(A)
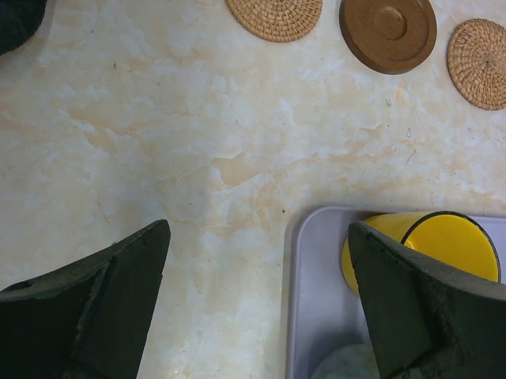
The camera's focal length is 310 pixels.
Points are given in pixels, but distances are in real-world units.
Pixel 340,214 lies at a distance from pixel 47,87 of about 274 millimeters.
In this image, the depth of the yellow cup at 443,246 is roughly 259 millimeters.
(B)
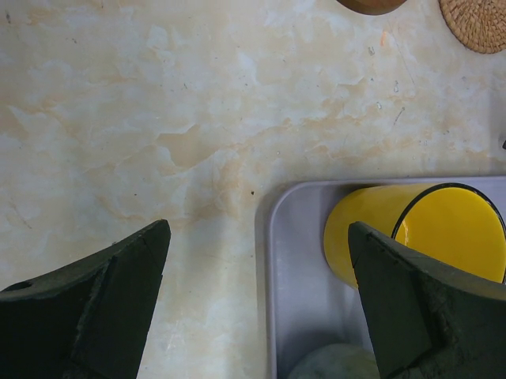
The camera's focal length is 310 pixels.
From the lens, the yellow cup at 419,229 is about 246 millimeters away.
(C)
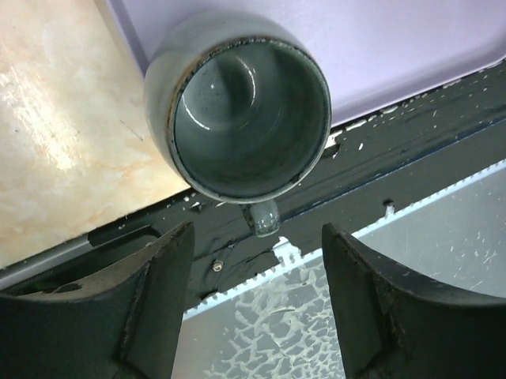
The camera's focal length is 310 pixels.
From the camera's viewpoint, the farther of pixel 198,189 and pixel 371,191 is pixel 371,191.
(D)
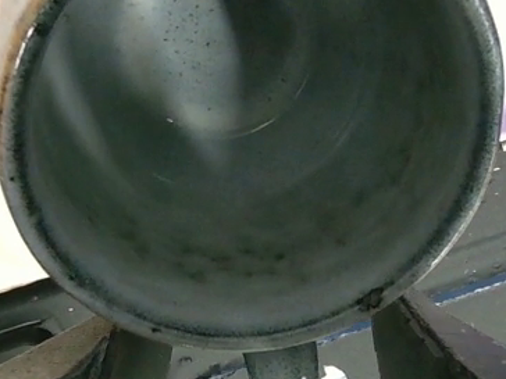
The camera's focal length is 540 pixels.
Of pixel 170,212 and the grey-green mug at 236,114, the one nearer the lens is pixel 170,212.
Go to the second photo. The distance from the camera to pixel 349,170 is 257 millimeters.
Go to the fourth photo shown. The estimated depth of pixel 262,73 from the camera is 145 millimeters.
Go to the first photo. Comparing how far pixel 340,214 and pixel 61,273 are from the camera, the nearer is pixel 61,273.
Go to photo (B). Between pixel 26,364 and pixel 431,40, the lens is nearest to pixel 26,364.
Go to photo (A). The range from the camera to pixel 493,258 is 222 millimeters.
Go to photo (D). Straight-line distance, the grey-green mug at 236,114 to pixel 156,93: 22 millimeters.
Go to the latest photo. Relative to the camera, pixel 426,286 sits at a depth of 219 millimeters.
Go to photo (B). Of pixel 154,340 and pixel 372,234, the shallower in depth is pixel 372,234.
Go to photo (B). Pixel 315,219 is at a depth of 245 millimeters.
